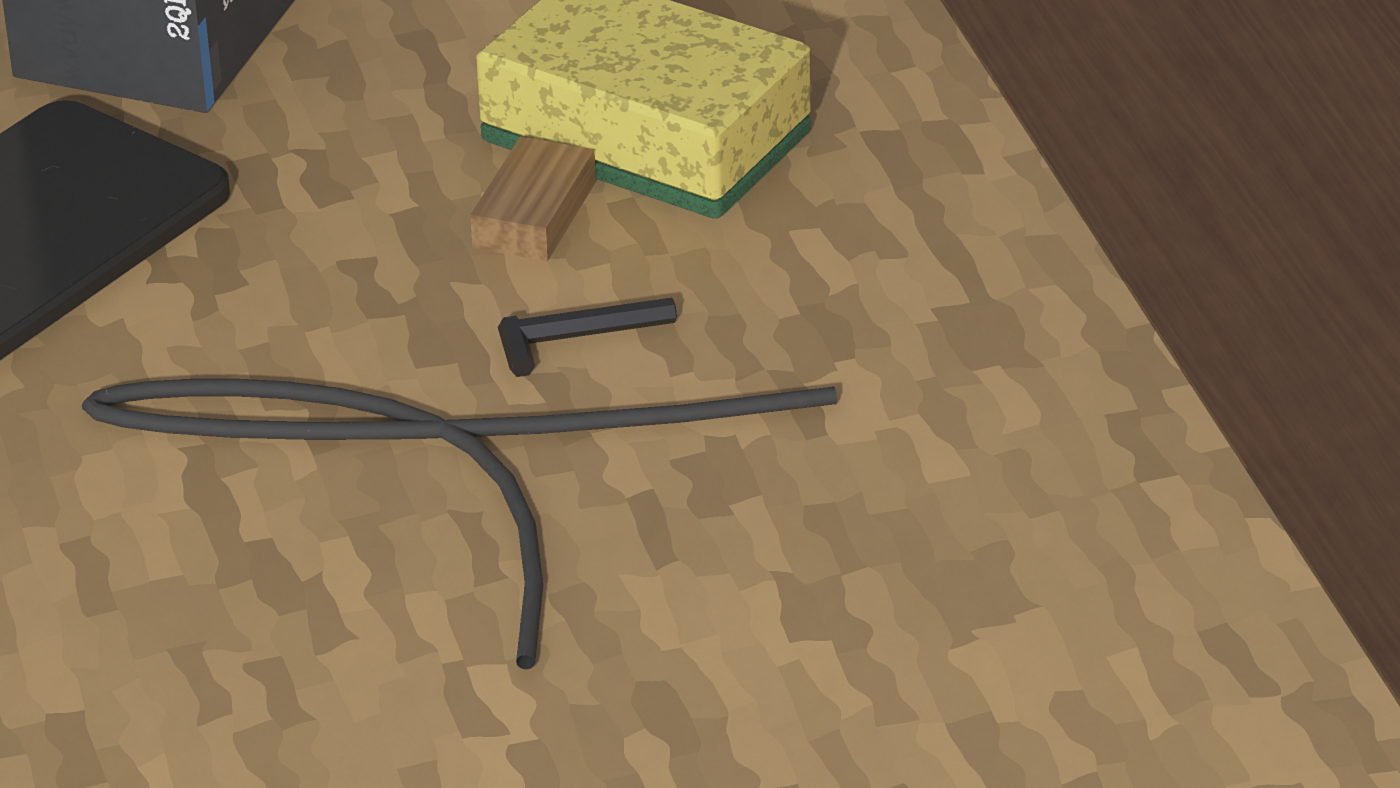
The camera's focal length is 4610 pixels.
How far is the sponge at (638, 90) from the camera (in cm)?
139.3
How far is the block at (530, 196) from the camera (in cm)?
139.9
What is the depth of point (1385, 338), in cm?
270.6
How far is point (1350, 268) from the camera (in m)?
2.762
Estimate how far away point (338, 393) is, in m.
1.302
